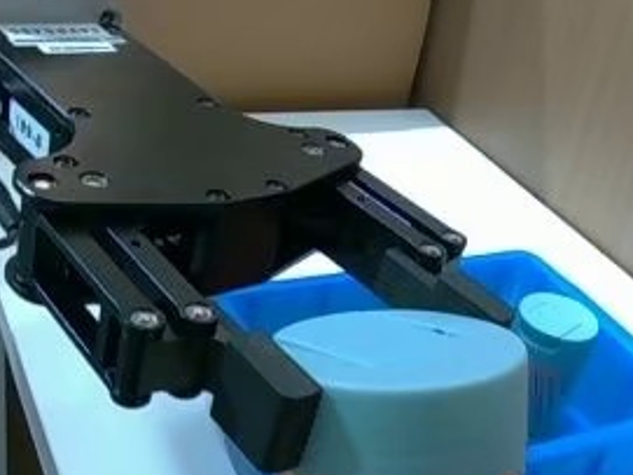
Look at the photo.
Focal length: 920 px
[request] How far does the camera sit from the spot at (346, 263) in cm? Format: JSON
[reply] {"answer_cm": 22.4}
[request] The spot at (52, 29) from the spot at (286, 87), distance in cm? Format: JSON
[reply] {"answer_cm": 69.7}
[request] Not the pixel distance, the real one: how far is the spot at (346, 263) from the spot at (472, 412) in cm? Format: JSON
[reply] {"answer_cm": 7.7}
